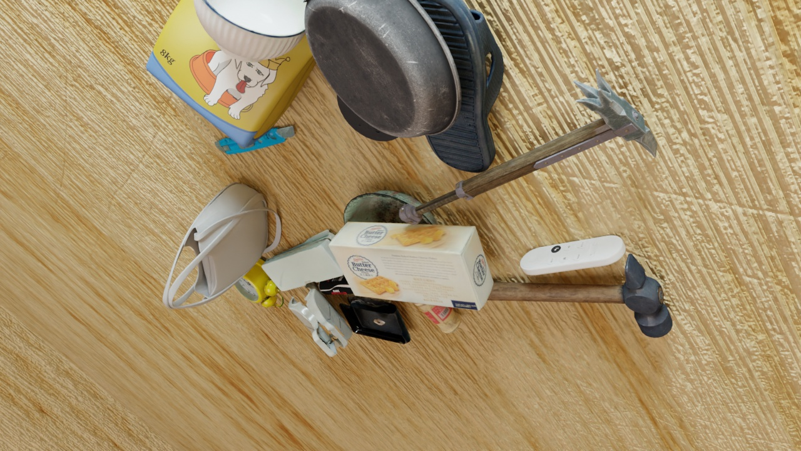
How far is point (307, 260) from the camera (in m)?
0.961
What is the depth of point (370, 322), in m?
0.996
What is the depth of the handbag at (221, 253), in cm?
93.5
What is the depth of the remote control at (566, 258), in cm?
71.4
